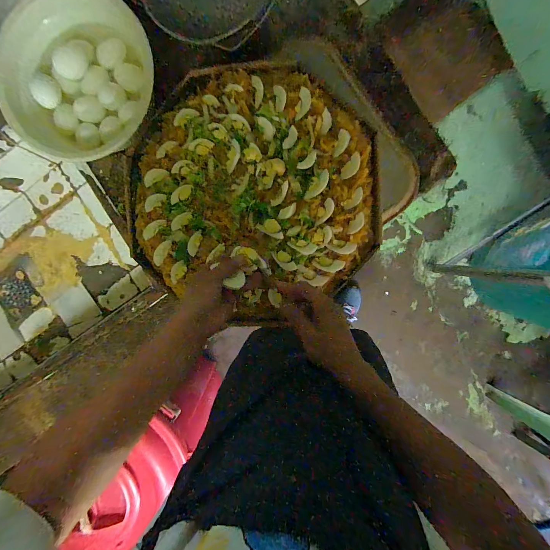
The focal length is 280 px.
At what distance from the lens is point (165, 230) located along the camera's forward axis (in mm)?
465

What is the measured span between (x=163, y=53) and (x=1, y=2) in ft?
0.809

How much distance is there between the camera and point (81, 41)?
18.62 inches

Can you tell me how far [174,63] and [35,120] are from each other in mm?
263

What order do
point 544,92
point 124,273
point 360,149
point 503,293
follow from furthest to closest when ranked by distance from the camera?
point 503,293 > point 544,92 > point 124,273 > point 360,149

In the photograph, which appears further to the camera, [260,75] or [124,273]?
[124,273]

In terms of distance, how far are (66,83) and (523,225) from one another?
4.416ft

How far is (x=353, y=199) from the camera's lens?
43.3cm

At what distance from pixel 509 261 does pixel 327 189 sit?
40.78 inches

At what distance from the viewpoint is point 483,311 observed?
4.048 ft

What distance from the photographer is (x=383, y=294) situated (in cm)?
124.3

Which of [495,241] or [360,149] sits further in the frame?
[495,241]

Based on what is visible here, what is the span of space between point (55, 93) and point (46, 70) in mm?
33

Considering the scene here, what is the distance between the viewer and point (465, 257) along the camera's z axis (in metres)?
1.178

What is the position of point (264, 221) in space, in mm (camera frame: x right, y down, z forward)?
(-16, -85, 449)

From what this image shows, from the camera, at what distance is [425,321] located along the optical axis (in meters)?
1.225

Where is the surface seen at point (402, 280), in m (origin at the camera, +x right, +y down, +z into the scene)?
(0.555, 0.022, 1.235)

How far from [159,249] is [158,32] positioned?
32.4 cm

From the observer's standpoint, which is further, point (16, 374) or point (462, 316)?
point (462, 316)

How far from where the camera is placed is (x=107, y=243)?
651mm

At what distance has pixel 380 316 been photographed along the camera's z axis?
1.238 meters

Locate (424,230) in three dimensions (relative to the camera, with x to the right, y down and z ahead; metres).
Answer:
(0.640, -0.192, 1.217)

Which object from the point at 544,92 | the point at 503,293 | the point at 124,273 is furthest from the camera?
the point at 503,293
